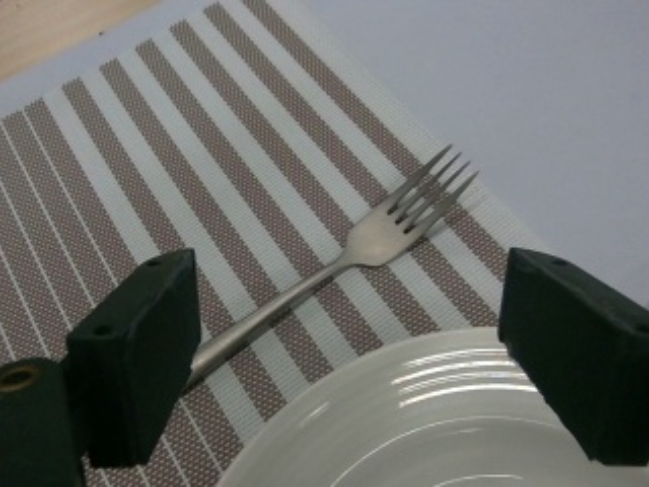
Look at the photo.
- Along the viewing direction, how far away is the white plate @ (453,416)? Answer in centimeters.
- 15 centimeters
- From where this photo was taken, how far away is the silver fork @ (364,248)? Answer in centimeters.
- 20 centimeters
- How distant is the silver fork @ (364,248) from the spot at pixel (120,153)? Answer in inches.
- 5 inches
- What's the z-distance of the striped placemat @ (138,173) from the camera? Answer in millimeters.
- 216 millimeters
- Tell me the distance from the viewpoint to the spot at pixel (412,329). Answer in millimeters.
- 185 millimeters
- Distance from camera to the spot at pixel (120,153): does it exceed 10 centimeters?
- Yes
